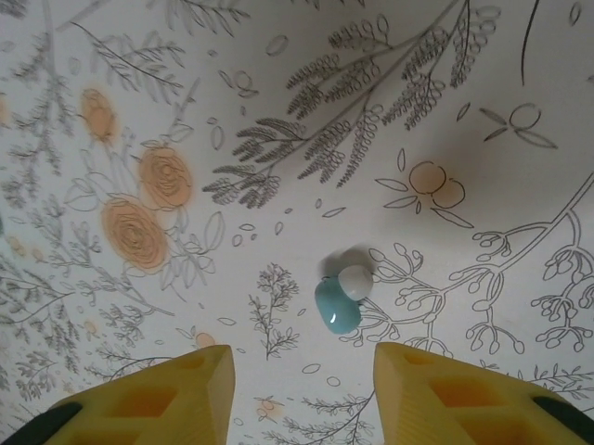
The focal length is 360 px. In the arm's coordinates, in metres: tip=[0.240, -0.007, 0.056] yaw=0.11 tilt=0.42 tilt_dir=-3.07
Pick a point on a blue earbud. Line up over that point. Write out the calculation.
Blue earbud: at (336, 305)
Where the gripper would land: (348, 282)
Error right in the image ≈ -0.003 m
Error up in the image ≈ -0.009 m
Image right, in the arm's axes = (cos(yaw), sin(yaw)) = (cos(0.11), sin(0.11)) = (0.994, 0.110)
Image up, in the arm's axes = (-sin(yaw), cos(yaw)) = (-0.110, 0.994)
Move = error right × image right + error up × image up = -0.003 × (0.994, 0.110) + (-0.009) × (-0.110, 0.994) = (-0.002, -0.009) m
Target = tip + move = (0.240, -0.007) + (-0.002, -0.009) = (0.238, -0.016) m
Distance to move = √((-0.002)² + (-0.009)²) = 0.009 m
Already lined up (within 0.02 m)? 0.009 < 0.02, so yes
